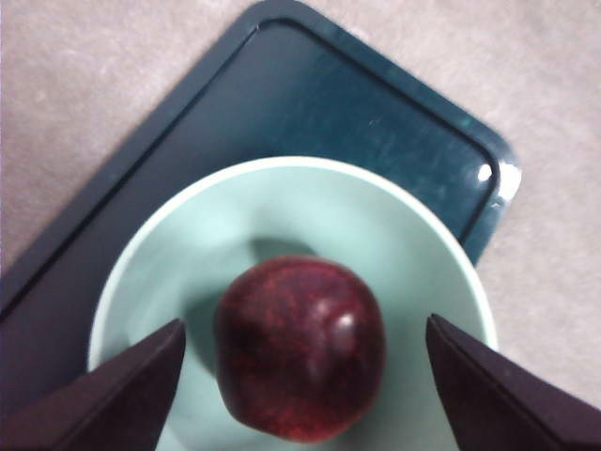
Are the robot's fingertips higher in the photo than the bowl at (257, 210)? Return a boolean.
False.
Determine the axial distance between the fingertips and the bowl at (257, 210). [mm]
It's 48 mm.
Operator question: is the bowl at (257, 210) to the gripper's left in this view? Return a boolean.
true
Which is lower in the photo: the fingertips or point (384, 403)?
In the photo, point (384, 403) appears lower than the fingertips.
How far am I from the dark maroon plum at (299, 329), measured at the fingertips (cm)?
Around 0.3 cm, I'd say.
